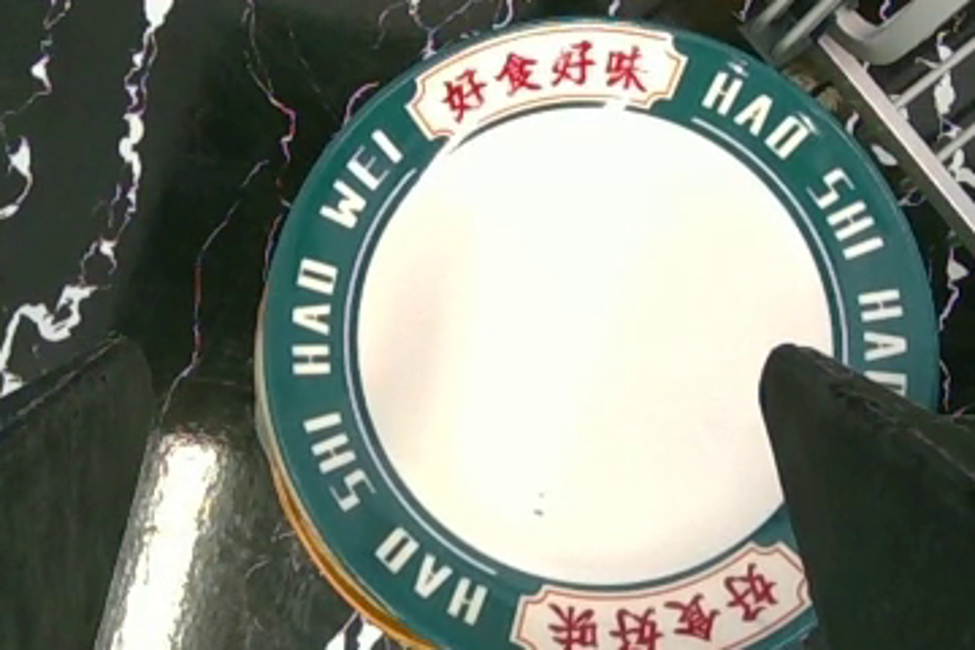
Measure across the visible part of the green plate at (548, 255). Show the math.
Actual size ~ 19.9 cm
Edge pixels: (426, 640), (749, 58)
Size in the image = sqrt((749 - 426)**2 + (640 - 58)**2) = 666 px
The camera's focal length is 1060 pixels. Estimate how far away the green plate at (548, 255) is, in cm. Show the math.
Depth = focal length * actual size / size in the image = 1060 * 19.9 / 666 = 31.7 cm
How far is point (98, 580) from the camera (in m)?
0.13
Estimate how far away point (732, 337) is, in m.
0.33
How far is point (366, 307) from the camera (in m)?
0.32
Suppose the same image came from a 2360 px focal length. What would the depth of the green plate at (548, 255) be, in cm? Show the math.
Depth = focal length * actual size / size in the image = 2360 * 19.9 / 666 = 70.5 cm
